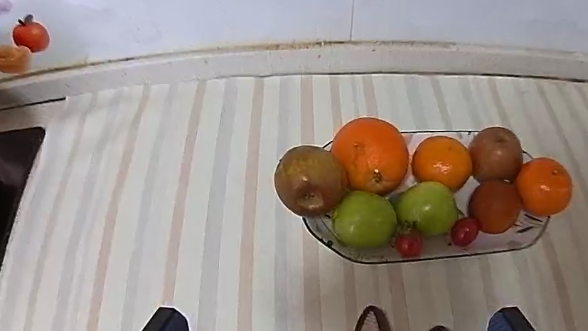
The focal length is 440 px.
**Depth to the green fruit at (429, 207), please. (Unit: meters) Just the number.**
0.398

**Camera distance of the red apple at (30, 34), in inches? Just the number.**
18.1

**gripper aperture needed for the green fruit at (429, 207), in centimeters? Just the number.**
5.6

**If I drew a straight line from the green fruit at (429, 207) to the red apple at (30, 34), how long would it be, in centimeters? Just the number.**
55.6

